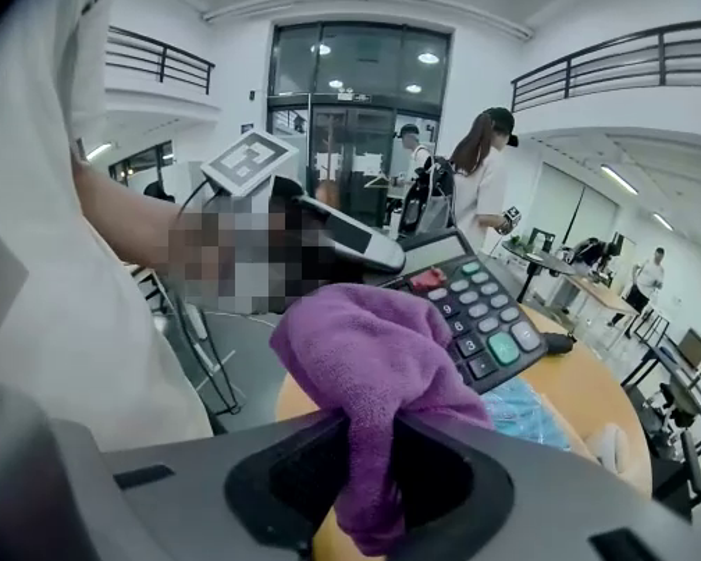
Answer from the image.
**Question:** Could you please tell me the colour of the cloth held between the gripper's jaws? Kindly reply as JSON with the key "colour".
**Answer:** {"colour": "purple"}

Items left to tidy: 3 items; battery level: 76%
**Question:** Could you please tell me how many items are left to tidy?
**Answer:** There are 3 items left to tidy.

**Question:** Give me the range from the camera to the cloth near (373, 358). Report lengths in inches. Roughly is fine. Digits only.
**Answer:** 4

**Question:** State how much farther from the camera the point at (377, 163) is than the point at (402, 252). Report lengths in inches. Roughly is fine. Digits only.
**Answer:** 151

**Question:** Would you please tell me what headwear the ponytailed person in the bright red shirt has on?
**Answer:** A dark cap, but the shirt is white.

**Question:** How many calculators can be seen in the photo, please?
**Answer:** One calculator

